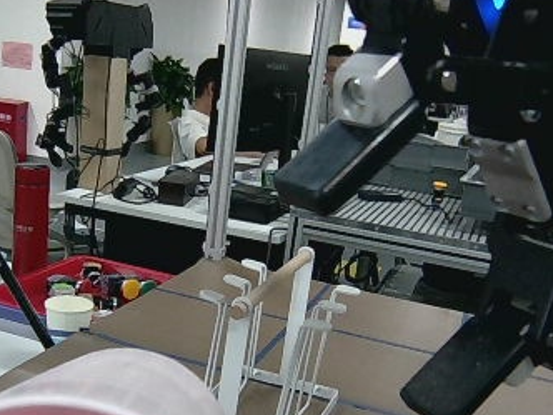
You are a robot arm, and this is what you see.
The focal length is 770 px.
the spot at pixel (124, 189) observed depth	231.7 cm
deeper of the spot at pixel (348, 317) and the spot at pixel (540, 134)	the spot at pixel (348, 317)
distance camera to the spot at pixel (352, 124)	20.6 cm
the spot at pixel (365, 80)/the spot at pixel (215, 232) closer to camera	the spot at pixel (365, 80)
